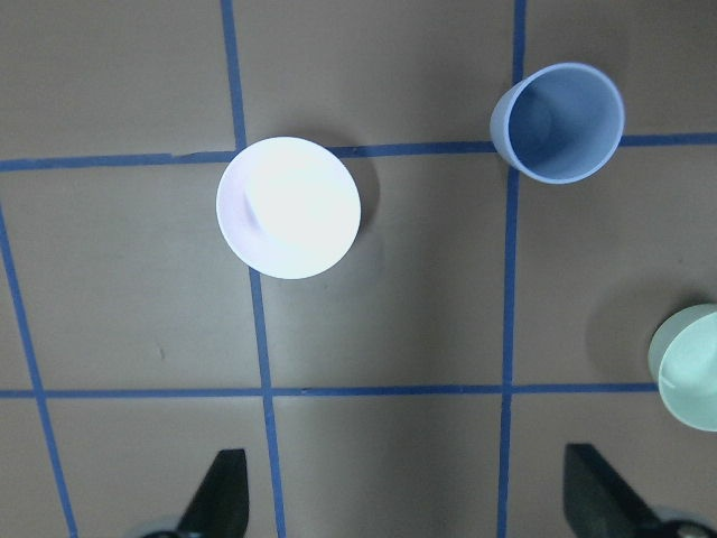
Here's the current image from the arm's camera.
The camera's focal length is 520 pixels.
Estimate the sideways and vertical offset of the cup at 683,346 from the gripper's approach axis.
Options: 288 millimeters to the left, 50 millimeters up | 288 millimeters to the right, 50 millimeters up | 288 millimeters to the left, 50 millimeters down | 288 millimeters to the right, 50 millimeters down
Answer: 288 millimeters to the right, 50 millimeters down
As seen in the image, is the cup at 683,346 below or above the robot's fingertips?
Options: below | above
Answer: above
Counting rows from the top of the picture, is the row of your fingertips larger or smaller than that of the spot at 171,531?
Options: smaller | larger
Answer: smaller
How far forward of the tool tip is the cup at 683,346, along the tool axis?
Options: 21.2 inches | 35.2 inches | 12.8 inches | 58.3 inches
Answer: 12.8 inches
